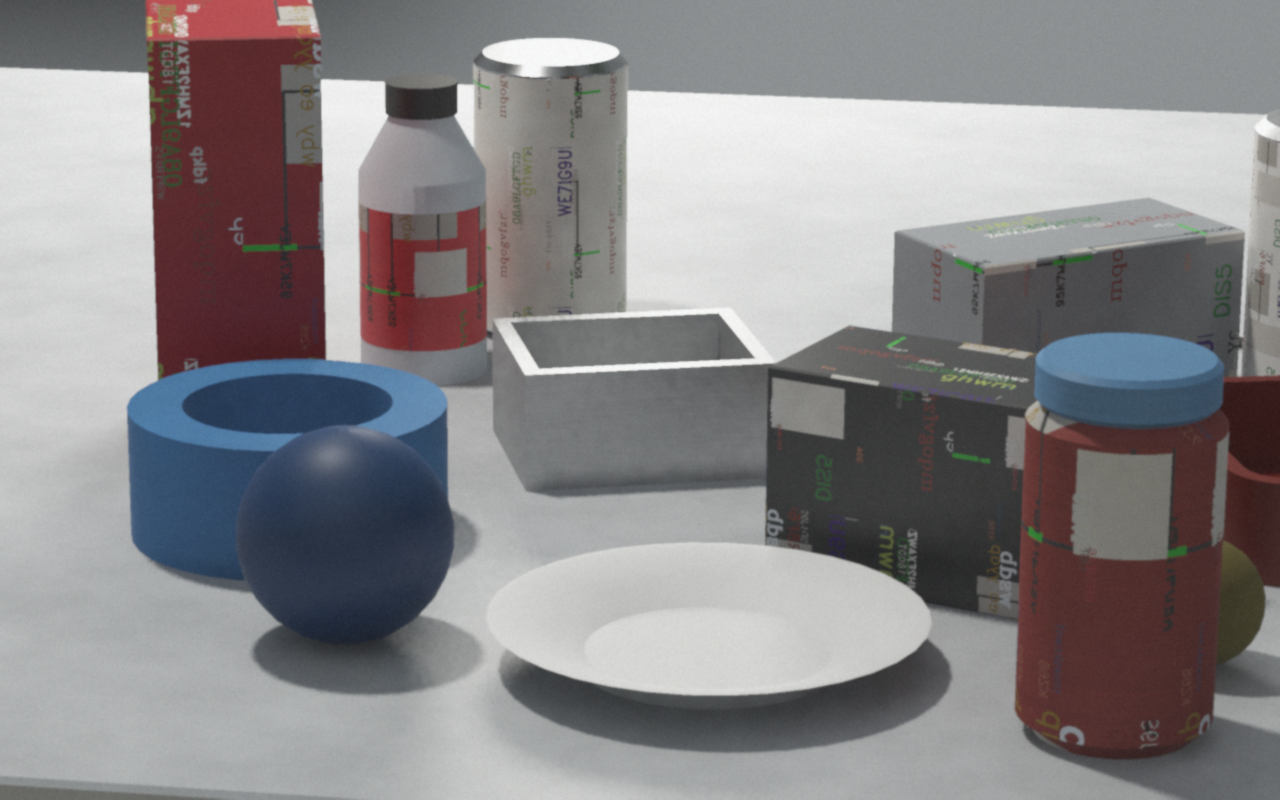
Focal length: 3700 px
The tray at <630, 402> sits 4.6 feet from the camera.
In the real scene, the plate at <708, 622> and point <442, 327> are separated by 1.0 feet, point to point.
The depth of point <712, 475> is 4.6 feet.
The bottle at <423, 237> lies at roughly 4.9 feet from the camera.
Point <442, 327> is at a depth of 5.0 feet.
